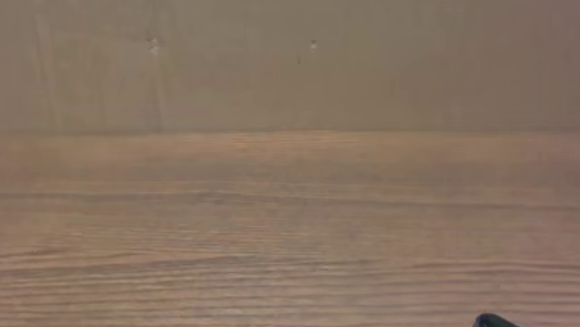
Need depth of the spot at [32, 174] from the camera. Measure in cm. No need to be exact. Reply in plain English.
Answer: Along the camera's viewing axis, the spot at [32, 174] is 54 cm out.
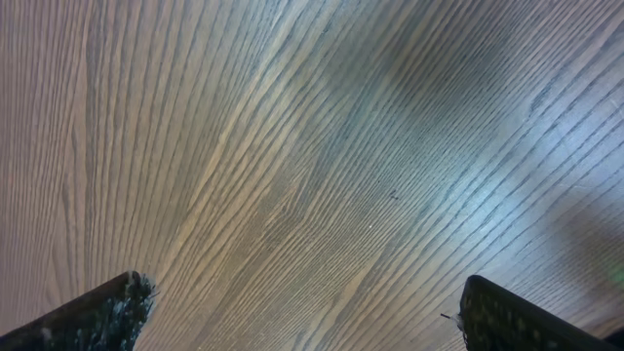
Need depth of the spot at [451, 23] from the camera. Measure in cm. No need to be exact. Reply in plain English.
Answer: Along the camera's viewing axis, the spot at [451, 23] is 19 cm out.
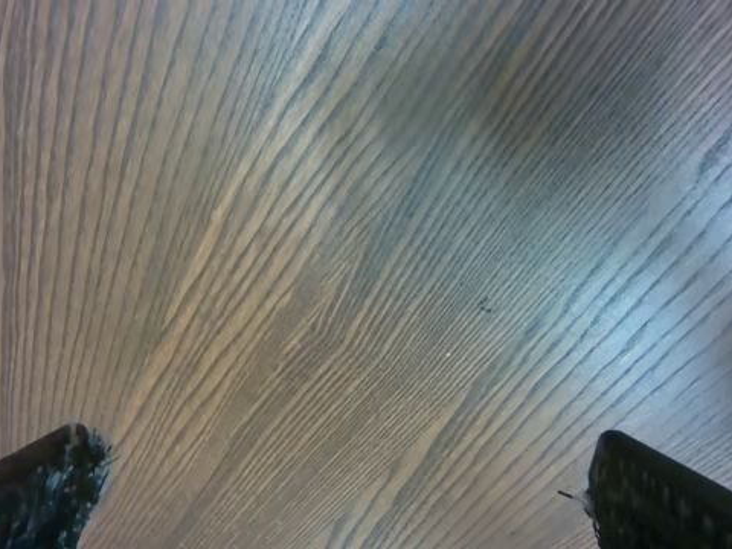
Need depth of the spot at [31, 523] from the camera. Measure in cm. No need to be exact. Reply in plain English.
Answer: Along the camera's viewing axis, the spot at [31, 523] is 7 cm out.
